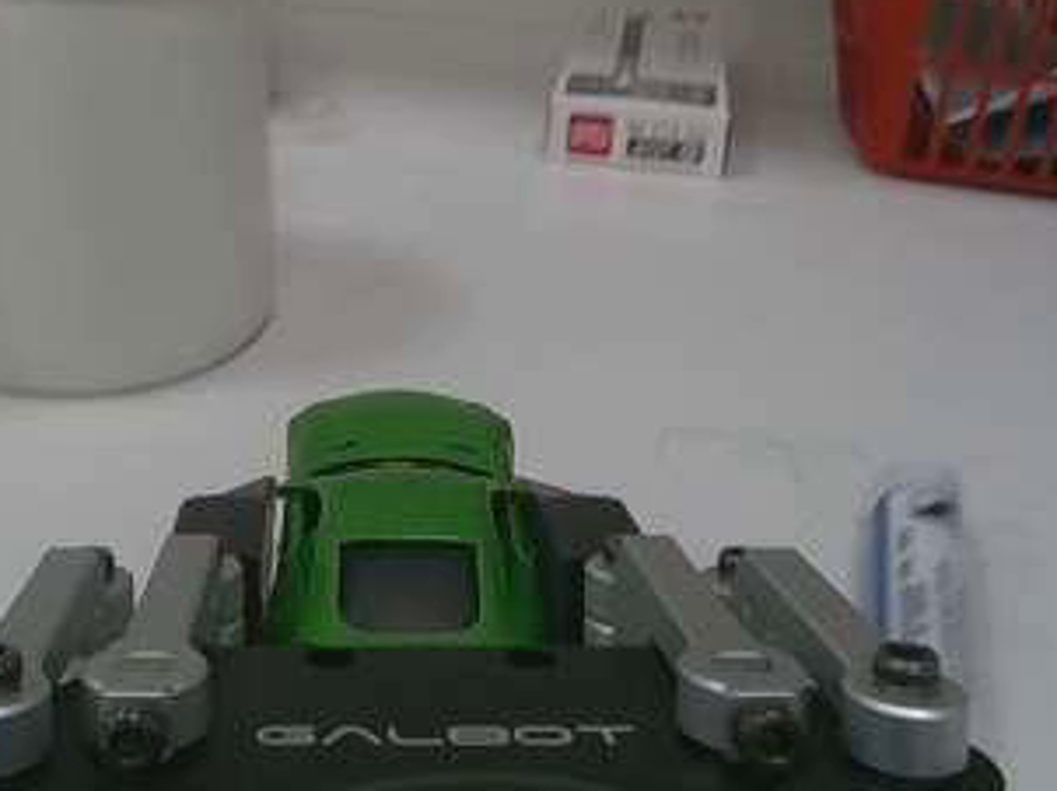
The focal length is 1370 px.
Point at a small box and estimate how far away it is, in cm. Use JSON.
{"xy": [638, 99], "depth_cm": 44.8}
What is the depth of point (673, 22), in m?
0.55
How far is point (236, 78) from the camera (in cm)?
30.4
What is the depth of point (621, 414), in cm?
30.3
